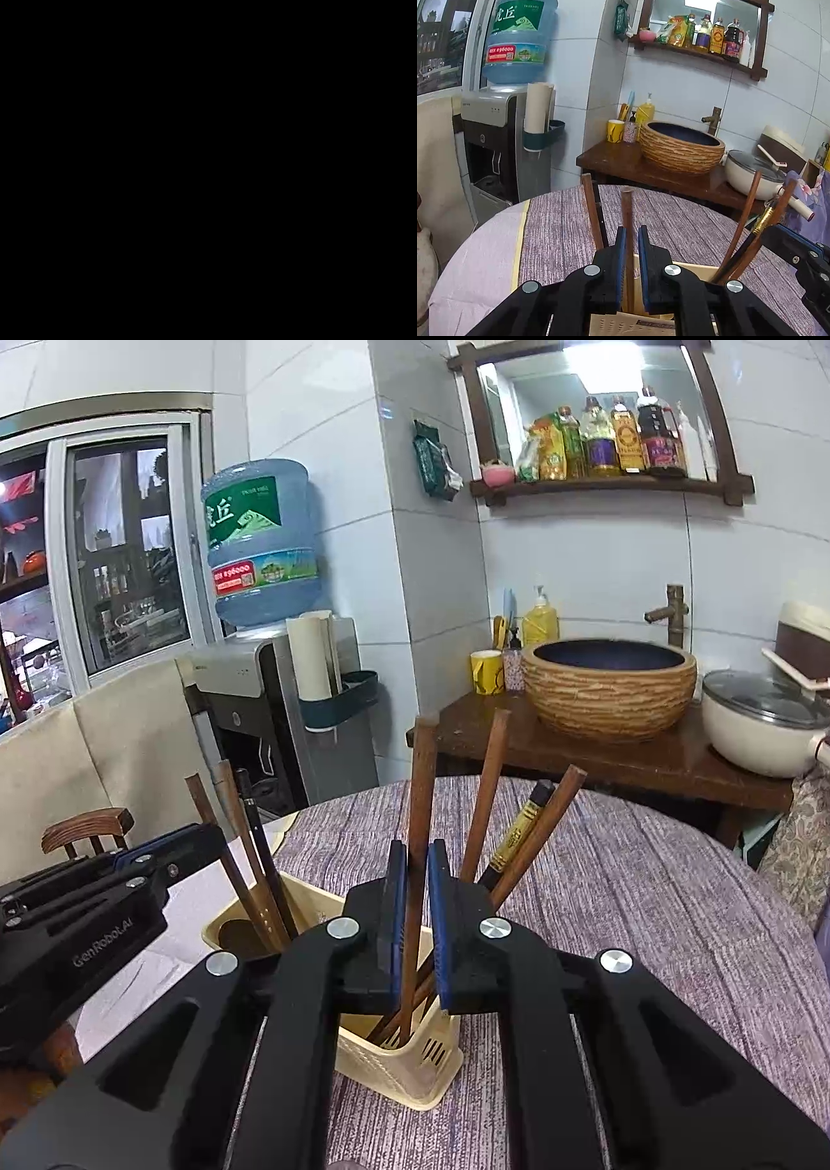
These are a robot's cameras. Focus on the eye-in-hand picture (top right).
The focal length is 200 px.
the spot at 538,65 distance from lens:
65 cm
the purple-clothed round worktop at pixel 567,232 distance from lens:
39 cm
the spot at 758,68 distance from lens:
78 cm
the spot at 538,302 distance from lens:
6 cm
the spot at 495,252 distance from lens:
30 cm
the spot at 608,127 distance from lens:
101 cm
